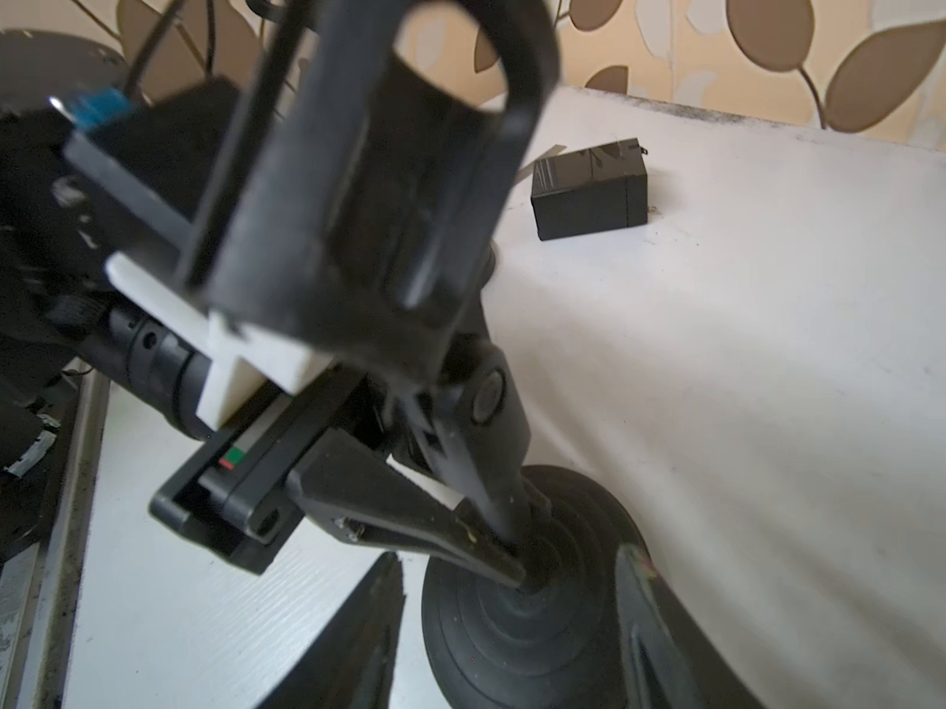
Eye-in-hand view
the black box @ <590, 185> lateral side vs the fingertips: right
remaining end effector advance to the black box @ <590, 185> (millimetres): 303
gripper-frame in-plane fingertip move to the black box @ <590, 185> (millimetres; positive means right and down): (72, -51)
